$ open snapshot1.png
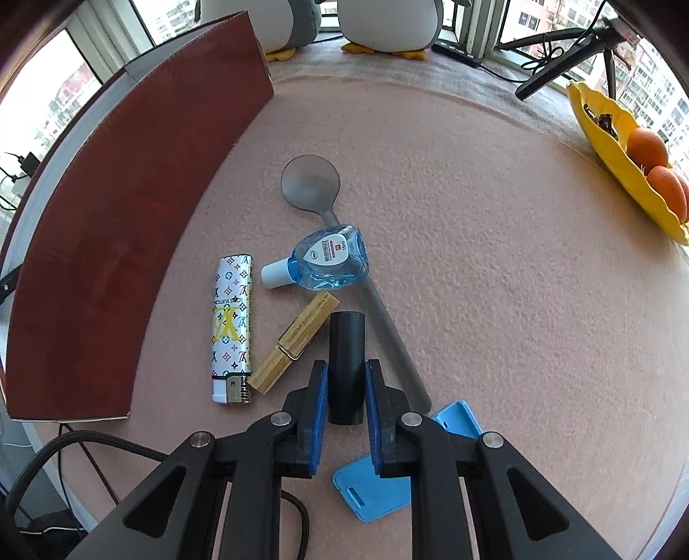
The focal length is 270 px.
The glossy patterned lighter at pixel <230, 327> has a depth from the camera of 13 cm.
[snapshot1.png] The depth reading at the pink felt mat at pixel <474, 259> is 14 cm.
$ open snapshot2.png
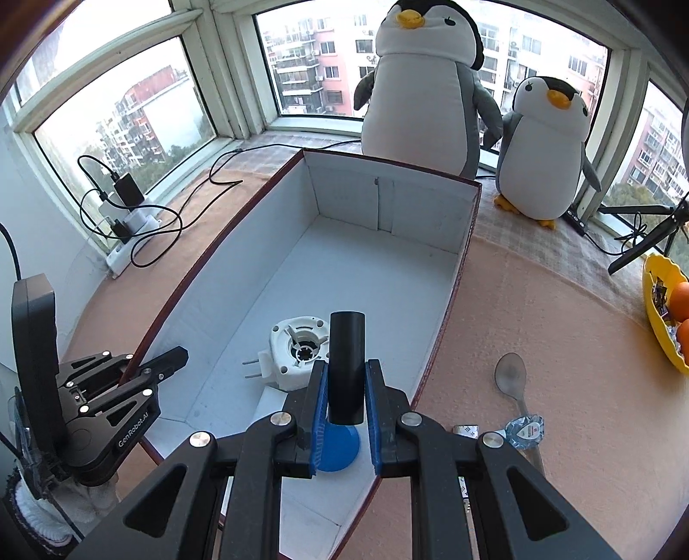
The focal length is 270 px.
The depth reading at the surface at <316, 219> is 33 cm.
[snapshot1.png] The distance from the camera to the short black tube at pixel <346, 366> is 11 cm.
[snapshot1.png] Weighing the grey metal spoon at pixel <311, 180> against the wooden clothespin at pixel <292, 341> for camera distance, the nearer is the wooden clothespin.
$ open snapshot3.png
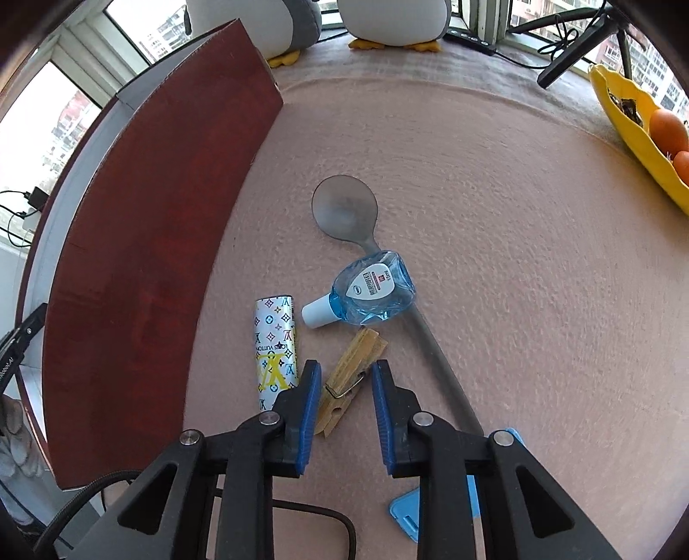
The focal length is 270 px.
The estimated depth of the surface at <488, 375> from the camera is 12 cm.
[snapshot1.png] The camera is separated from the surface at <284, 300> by 14 cm.
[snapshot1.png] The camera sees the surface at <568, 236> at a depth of 14 cm.
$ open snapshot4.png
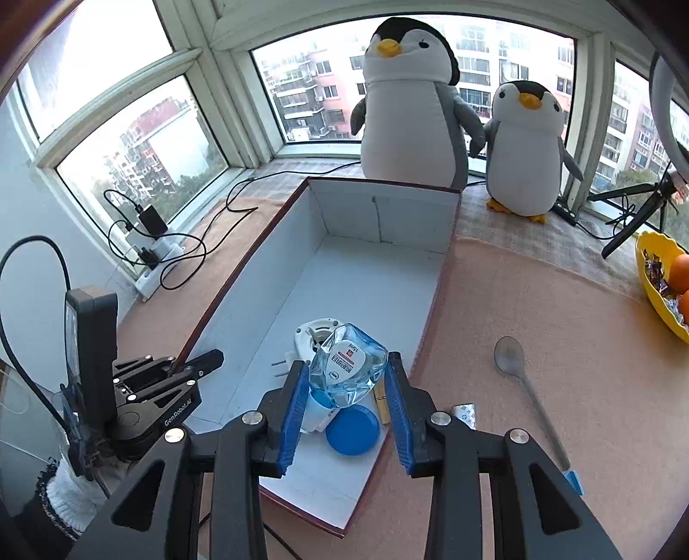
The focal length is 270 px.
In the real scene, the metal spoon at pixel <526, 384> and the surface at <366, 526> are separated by 21 cm, point to point.
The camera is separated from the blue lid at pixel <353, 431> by 22 cm.
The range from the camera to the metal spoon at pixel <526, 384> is 22 cm.
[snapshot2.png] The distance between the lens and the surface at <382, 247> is 30 cm.
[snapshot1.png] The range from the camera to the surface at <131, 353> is 13 cm.
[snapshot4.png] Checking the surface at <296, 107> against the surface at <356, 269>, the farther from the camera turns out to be the surface at <296, 107>.
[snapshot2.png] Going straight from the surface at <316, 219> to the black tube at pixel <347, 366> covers 26 cm.
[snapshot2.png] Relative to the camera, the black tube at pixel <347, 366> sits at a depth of 11 cm.
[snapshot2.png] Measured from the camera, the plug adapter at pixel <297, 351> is 20 cm away.
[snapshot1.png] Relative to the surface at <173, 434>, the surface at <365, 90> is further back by 6 cm.
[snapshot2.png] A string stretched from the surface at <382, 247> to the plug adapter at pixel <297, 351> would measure 16 cm.
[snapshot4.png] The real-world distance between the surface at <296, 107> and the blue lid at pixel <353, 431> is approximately 65 cm.
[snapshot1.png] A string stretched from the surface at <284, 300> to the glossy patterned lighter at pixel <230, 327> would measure 3 cm.
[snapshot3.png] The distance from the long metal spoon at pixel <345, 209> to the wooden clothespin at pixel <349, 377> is 9 cm.
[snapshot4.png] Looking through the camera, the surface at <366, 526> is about 18 cm away.
